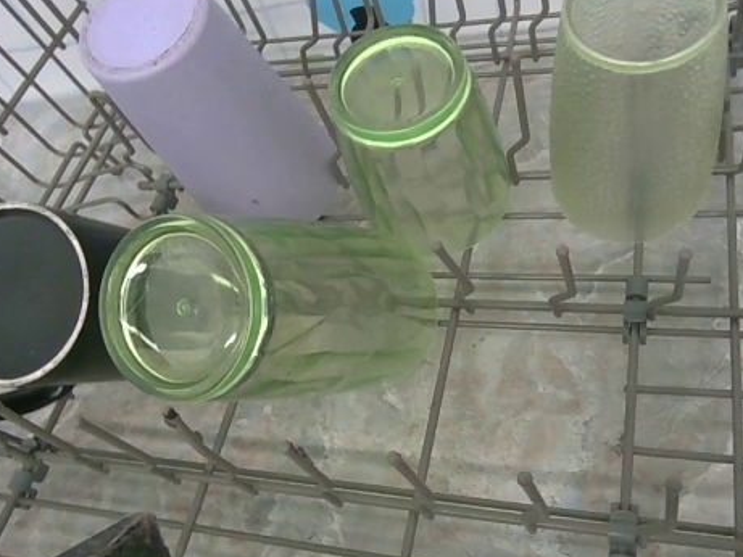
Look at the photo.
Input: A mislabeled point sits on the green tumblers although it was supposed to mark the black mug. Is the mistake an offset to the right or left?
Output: Right.
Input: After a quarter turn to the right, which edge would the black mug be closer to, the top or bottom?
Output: Top.
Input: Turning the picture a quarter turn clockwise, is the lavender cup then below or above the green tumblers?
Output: Above.
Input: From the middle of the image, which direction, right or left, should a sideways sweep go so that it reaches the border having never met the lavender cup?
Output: Right.
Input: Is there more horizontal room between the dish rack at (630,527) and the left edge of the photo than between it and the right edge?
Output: Yes.
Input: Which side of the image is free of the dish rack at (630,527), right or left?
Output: Left.
